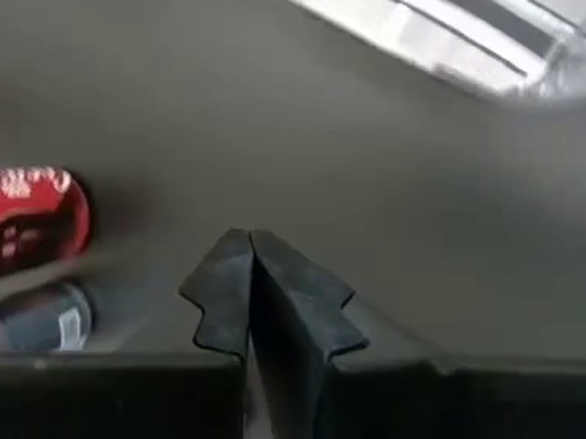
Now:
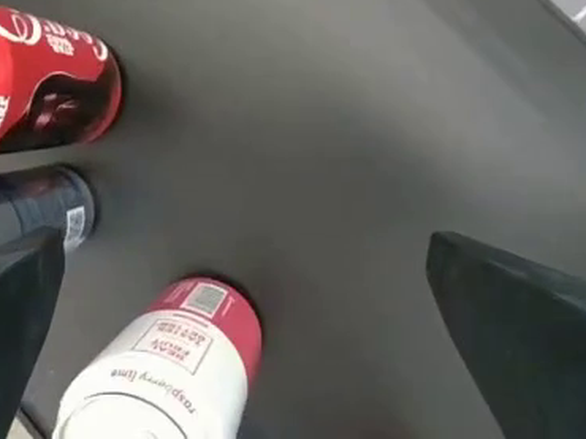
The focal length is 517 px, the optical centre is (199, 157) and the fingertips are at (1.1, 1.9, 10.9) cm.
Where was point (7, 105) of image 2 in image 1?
out of view
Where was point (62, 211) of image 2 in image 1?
[53, 318]
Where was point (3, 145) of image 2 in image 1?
out of view
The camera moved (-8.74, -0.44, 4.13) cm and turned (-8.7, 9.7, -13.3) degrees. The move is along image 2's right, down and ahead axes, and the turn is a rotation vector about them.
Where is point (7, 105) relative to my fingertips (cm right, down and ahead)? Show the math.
Match in image 1: out of view, so can't triangulate
Depth ≈ 19.5 cm
Right of the camera = (x - centre x) × depth / focal length = (7 - 199) × 19.5 / 517 = -7.2 cm
Down from the camera = (y - centre y) × depth / focal length = (105 - 157) × 19.5 / 517 = -2.0 cm
Offset = (right, down, depth) - fingertips = (-7.2, -2.0, 19.5) - (1.1, 1.9, 10.9) = (-8.3, -3.9, 8.6) cm
Between the fingers? no
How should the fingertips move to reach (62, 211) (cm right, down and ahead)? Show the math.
Match in image 1: (53, 318)
Lens distortion: small
With the camera's turn undone = (53, 318) rotated by (8.7, -9.7, 13.3) degrees = (-67, 195)
Parallax in x = -67 - 62 = -129 px
Pixels from centre = -67 - 199 = -266 px
Depth = (focal length × move right - pixels from centre × move ahead) / parallax = (517 × (-8.74) - (-266) × 4.13) / (-129) = (-4518.58 - (-1098.58)) / (-129) = -3420 / (-129) = 26.5 cm
Right of the camera = (x - centre x) × depth / focal length = (62 - 199) × 26.5 / 517 = -7.0 cm
Down from the camera = (y - centre y) × depth / focal length = (211 - 157) × 26.5 / 517 = 2.8 cm
Offset = (right, down, depth) - fingertips = (-7.0, 2.8, 26.5) - (1.1, 1.9, 10.9) = (-8.1, 0.9, 15.6) cm
Between the fingers? no
